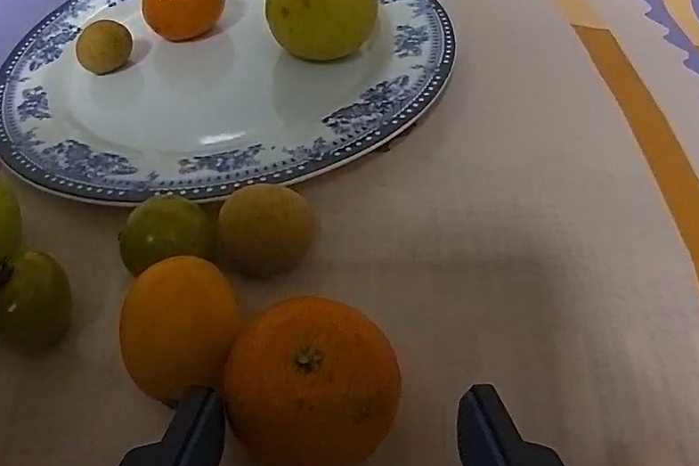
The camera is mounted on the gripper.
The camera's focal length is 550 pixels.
Moving sideways, through which edge could the blue-and-white plate near (222, 111) leave the frame only after the longer trip: left or right?
right

If you stood in front of the camera, facing it, which way, right or left, would you turn your head to look straight at the blue-and-white plate near (222, 111)?
right

A graduated filter darkens the photo progressively toward its bottom edge. Which of the yellowish fruit near (266, 224) or the tangerine near (311, 373) gets darkened more?
the tangerine

Suppose the image is mirrored top-to-bottom; is the yellowish fruit near (266, 224) then positioned higher in it than the tangerine near (311, 373)?
no

